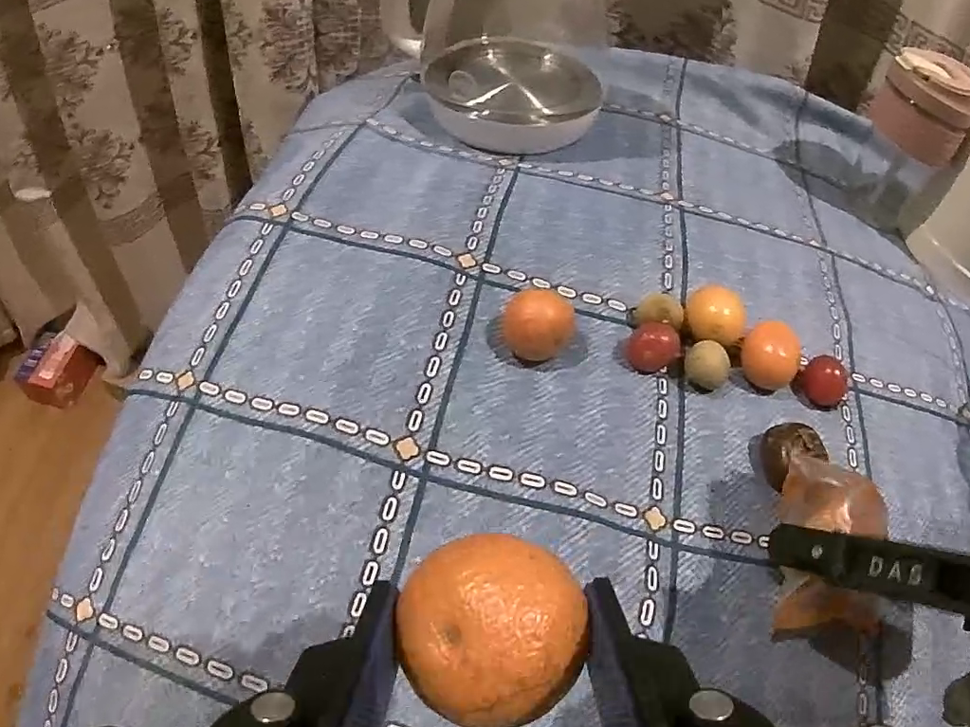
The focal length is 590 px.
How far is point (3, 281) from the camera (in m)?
0.91
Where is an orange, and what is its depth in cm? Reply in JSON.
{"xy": [488, 609], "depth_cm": 10.2}
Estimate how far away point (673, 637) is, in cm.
24.8
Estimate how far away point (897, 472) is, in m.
0.30
